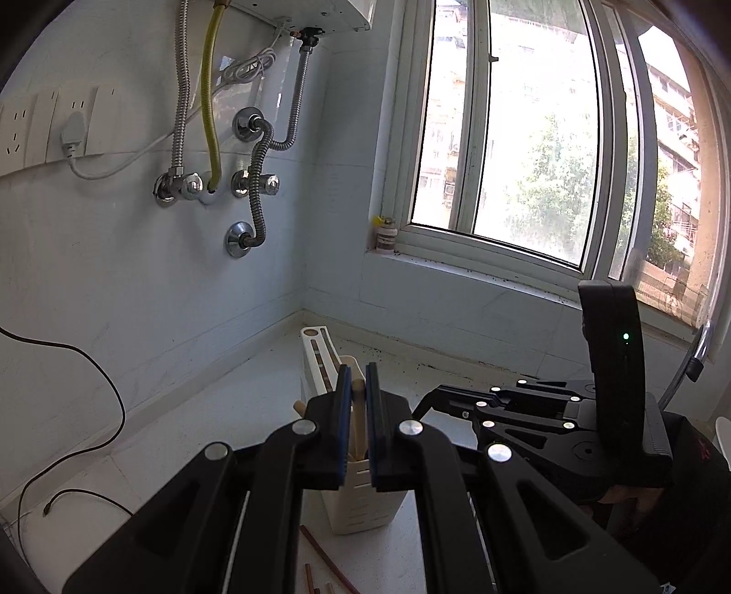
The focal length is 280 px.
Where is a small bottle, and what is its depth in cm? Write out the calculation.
Location: (387, 231)
Edges: (385, 253), (388, 217)
Apparent size = sqrt((388 - 385)^2 + (253 - 217)^2) = 36 px
Real size ≈ 8.1 cm
Distance = focal length * real size / apparent size = 280 * 8.1 / 36 = 63.0 cm
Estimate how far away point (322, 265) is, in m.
0.664
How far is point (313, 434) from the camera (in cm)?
7.5
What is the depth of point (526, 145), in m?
0.484
